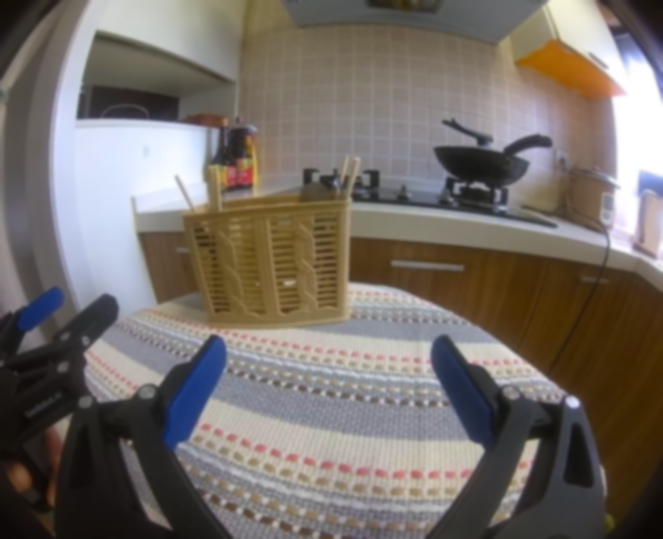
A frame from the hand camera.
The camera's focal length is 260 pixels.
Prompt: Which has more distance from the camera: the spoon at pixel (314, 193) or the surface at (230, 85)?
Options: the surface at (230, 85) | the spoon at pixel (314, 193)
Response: the surface at (230, 85)

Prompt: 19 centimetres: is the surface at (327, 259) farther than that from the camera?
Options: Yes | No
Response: Yes

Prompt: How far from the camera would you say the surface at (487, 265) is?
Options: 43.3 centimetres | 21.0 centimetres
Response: 43.3 centimetres

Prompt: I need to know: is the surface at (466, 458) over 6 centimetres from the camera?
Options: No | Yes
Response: Yes

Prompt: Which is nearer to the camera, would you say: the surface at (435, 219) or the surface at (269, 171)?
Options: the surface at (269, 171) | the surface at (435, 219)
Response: the surface at (435, 219)

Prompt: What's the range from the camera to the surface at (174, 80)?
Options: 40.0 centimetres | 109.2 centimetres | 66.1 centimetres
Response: 66.1 centimetres

